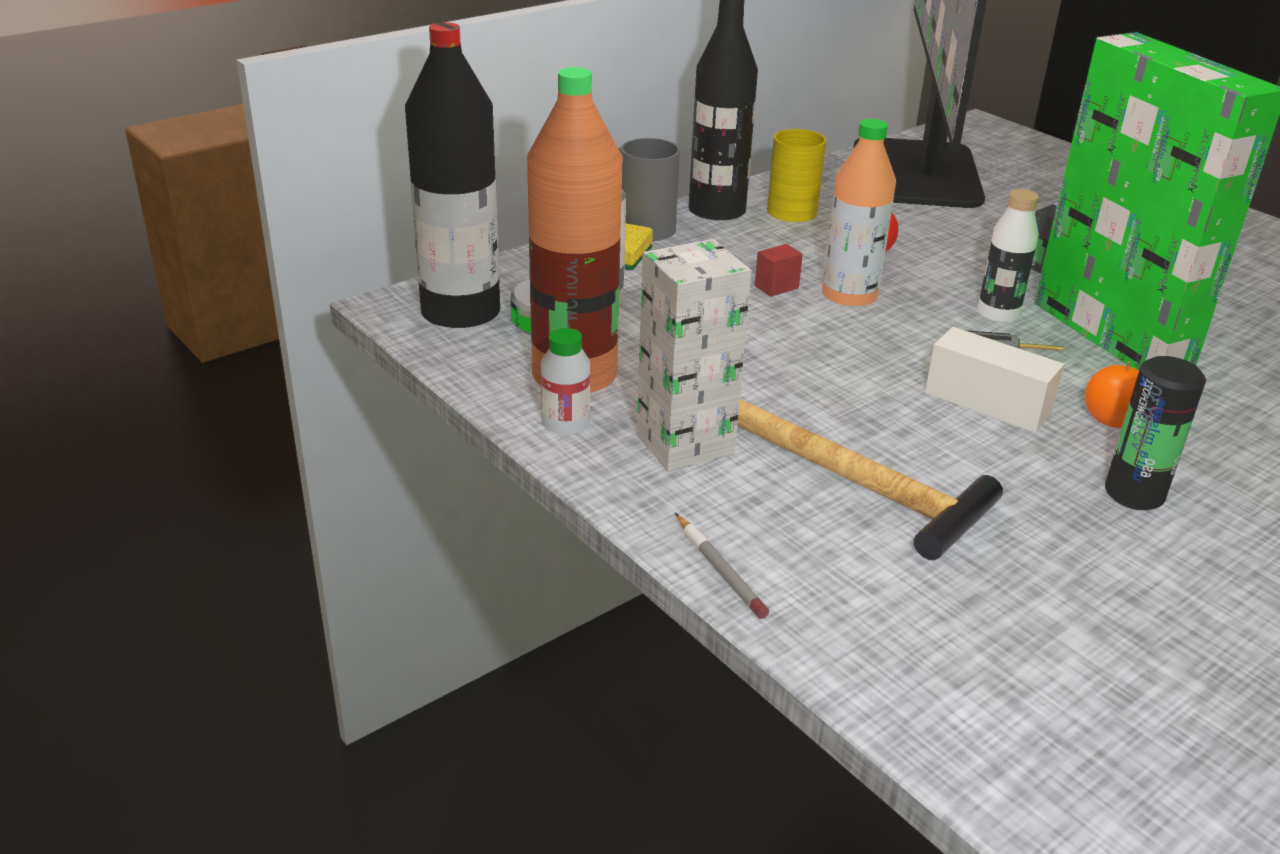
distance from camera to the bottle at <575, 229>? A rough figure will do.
Somewhere near 45 inches.
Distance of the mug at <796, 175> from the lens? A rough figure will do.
61 inches, roughly.
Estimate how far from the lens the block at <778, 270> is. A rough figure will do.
Looks like 55 inches.
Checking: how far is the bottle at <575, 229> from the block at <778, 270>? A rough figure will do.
Straight line: 14 inches.
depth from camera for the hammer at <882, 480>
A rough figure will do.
Its depth is about 43 inches.
